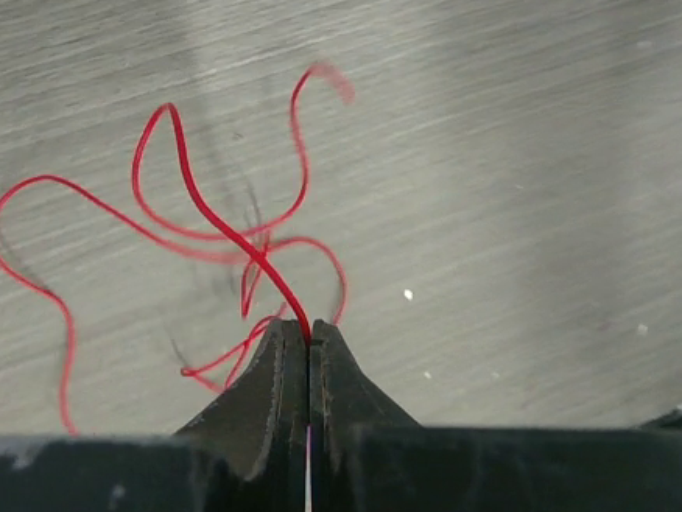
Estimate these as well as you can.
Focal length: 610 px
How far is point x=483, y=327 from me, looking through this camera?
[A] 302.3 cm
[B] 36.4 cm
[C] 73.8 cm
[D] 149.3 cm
B
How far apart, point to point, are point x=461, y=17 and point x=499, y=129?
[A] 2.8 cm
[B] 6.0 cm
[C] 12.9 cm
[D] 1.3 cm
B
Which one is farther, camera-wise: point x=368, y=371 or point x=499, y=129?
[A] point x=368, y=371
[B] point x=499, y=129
A
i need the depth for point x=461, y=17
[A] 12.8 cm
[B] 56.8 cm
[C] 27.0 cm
C
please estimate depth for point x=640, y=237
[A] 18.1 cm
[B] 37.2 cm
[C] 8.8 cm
B
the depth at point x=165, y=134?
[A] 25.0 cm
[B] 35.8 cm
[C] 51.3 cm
A
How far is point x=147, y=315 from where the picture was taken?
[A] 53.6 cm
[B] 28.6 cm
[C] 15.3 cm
B
